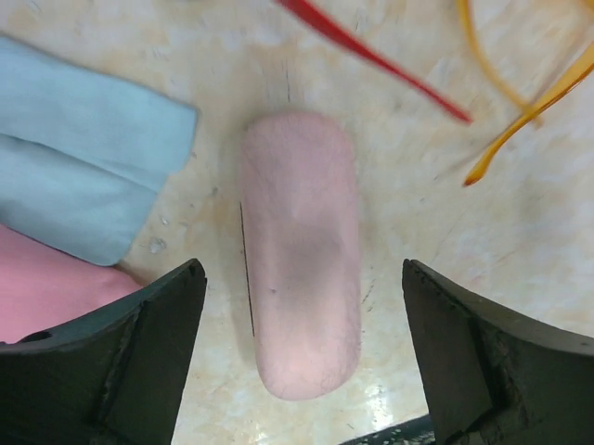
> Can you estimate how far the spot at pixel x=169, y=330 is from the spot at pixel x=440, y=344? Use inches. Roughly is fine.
About 3 in apart.
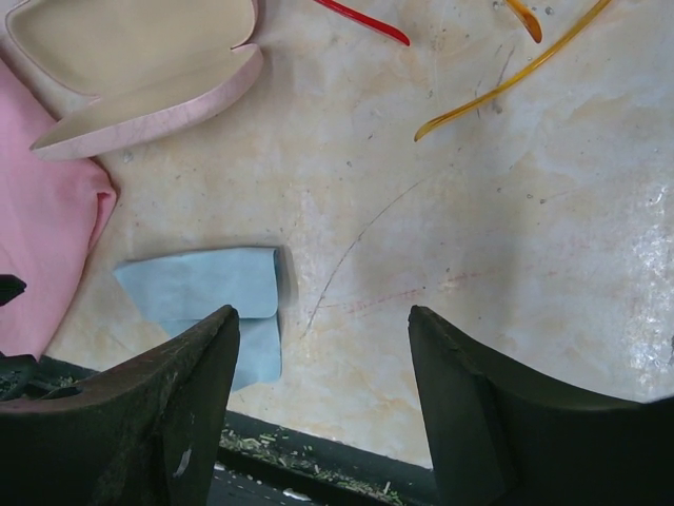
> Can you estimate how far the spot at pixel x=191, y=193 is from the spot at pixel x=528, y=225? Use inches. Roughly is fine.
About 8 in apart.
